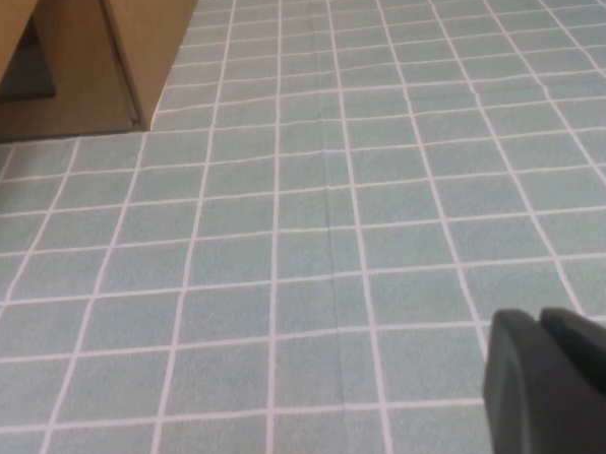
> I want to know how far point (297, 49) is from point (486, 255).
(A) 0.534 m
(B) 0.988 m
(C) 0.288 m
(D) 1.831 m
C
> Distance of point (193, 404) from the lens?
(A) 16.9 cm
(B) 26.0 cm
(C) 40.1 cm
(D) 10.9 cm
B
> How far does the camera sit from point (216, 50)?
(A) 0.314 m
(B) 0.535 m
B
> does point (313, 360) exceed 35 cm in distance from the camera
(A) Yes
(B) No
B
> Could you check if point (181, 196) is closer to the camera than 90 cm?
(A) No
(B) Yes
B
